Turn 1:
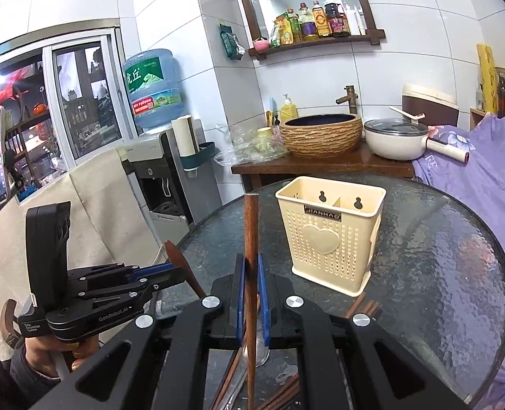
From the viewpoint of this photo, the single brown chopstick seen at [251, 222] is 11.7cm away.
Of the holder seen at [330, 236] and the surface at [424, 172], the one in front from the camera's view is the holder seen at [330, 236].
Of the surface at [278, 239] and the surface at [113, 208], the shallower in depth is the surface at [278, 239].
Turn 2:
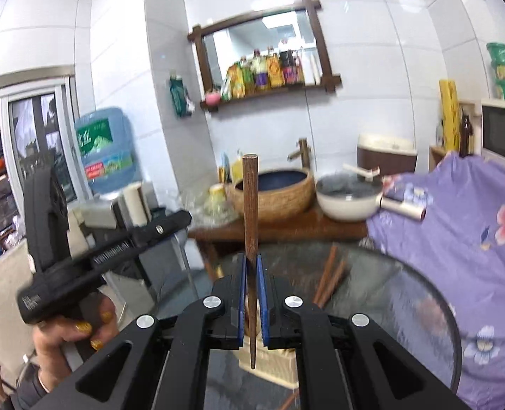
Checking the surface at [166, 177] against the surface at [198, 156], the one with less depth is the surface at [166, 177].
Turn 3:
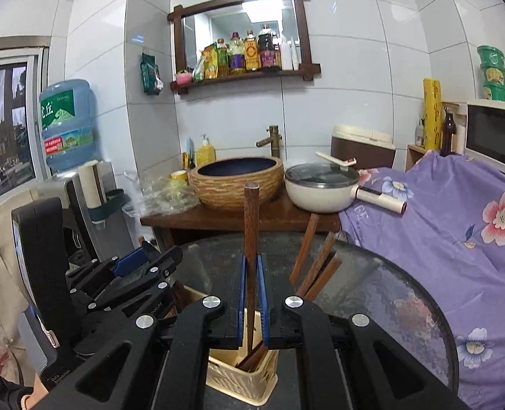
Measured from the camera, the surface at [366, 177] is 73.6cm away.
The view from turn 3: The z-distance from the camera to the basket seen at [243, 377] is 15.6cm.
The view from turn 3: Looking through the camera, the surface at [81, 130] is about 65.5cm away.
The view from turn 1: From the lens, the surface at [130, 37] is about 85.0cm away.
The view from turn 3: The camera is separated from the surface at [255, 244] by 12.6cm.
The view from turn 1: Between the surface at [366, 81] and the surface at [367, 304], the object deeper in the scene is the surface at [366, 81].
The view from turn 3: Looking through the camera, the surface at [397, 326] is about 29.1cm away.
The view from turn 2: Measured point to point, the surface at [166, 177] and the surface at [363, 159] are 91.6cm apart.
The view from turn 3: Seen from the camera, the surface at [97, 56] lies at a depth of 62.9cm.
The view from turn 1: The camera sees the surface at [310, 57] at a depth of 96.6cm.
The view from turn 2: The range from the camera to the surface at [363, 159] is 87.2cm.
